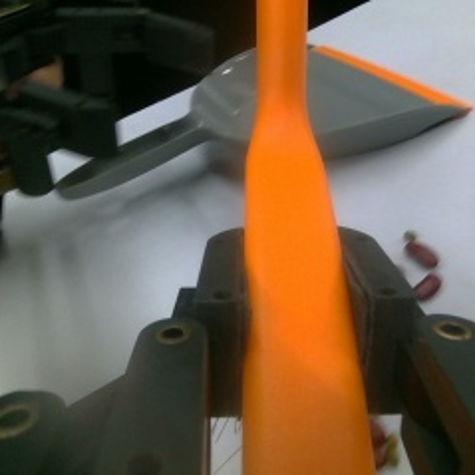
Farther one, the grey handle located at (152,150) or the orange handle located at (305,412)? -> grey handle
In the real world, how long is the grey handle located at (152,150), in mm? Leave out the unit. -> 102
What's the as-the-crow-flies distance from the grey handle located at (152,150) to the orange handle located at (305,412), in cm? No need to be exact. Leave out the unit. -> 25
